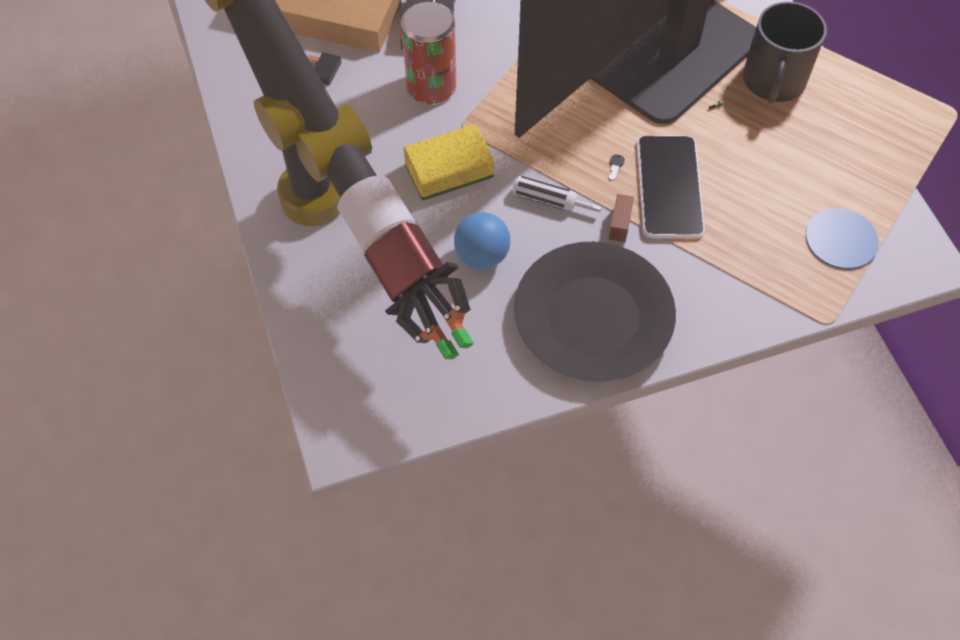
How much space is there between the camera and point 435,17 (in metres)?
1.35

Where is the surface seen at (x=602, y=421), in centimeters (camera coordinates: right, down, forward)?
(23.0, 19.0, 207.9)

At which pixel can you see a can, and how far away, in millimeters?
[429, 52], 1351 millimeters

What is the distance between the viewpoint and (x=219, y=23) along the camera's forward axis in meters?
1.51

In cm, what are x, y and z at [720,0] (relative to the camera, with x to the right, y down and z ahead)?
(33.2, -44.1, 152.9)

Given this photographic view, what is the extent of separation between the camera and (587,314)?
1.28 m

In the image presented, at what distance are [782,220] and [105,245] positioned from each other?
4.805ft

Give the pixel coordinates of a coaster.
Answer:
(842,238)

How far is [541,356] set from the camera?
1.24m

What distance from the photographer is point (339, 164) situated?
120.0 centimetres

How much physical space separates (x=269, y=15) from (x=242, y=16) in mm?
27

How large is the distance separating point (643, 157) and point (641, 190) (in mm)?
51

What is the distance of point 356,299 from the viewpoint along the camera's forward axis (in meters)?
1.29

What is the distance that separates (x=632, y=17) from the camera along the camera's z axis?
4.346ft

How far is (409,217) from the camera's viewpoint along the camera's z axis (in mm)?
1186

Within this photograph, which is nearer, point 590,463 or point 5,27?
point 590,463

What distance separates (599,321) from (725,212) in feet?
0.73

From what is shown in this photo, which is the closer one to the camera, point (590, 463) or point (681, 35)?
point (681, 35)

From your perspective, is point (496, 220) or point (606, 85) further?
point (606, 85)
